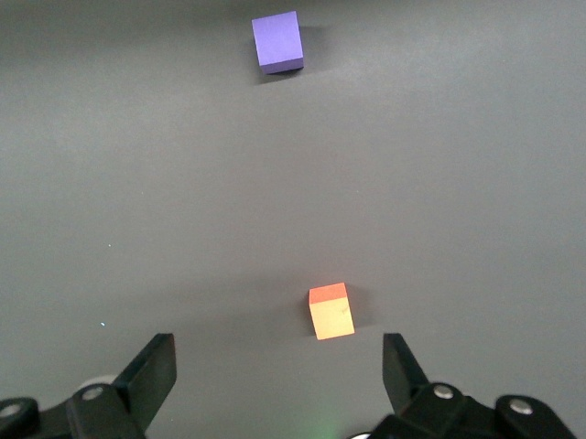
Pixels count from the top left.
1. What's the actual width across the orange block seen at (330, 312)?
6.3 cm
2. the depth at the orange block seen at (330, 312)?
55.7 cm
3. If I'm looking through this camera, how far away is the purple block seen at (277, 41)?
48.0 cm
4. If you measured straight from the purple block seen at (277, 41) to the orange block seen at (330, 312) with a ruler, what would you get?
40.4 cm
